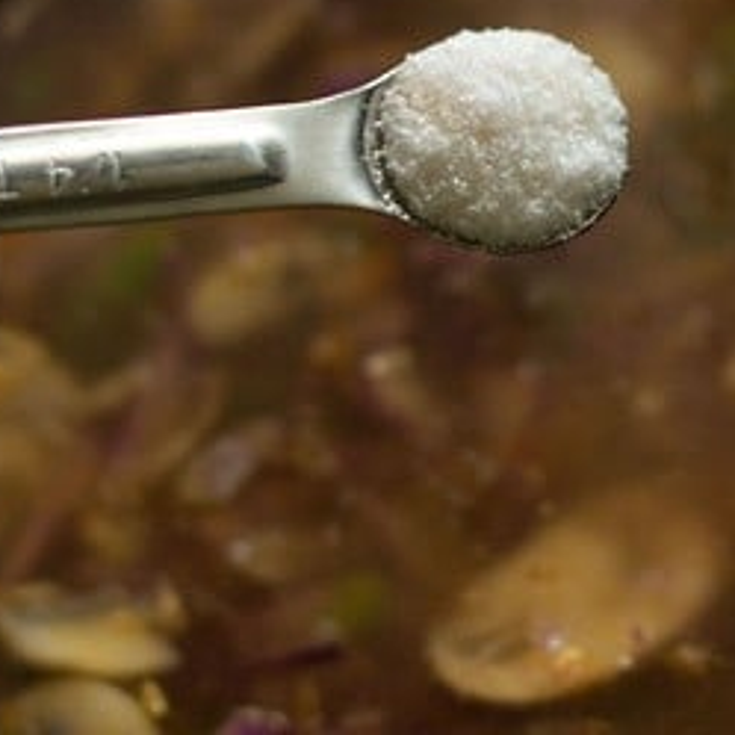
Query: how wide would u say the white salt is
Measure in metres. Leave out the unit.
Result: 0.016
